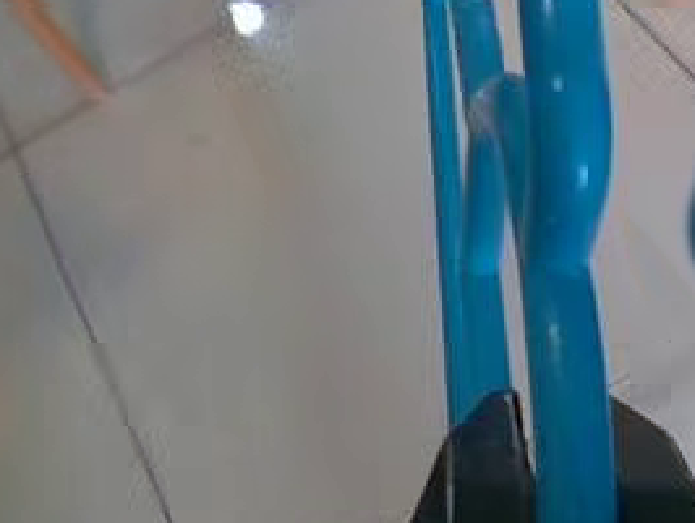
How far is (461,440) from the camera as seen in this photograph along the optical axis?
8.4 centimetres

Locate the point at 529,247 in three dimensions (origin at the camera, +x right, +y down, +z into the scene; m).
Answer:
(0.014, -0.001, 0.081)

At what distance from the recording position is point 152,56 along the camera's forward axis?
1.12 metres

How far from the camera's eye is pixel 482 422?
3.42 inches

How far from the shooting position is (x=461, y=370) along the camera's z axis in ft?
0.42

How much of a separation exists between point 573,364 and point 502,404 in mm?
14

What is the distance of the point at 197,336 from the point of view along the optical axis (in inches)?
37.84

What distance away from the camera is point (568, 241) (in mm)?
79

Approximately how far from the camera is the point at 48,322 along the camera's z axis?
3.296 feet

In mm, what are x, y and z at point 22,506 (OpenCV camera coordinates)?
(-275, 208, 931)

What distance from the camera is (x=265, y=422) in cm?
91.1

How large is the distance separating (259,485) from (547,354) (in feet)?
2.75

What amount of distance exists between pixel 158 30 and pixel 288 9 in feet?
0.46

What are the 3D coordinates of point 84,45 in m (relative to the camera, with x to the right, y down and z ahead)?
(-0.271, -0.225, 1.146)

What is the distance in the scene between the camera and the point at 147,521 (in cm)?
90.3
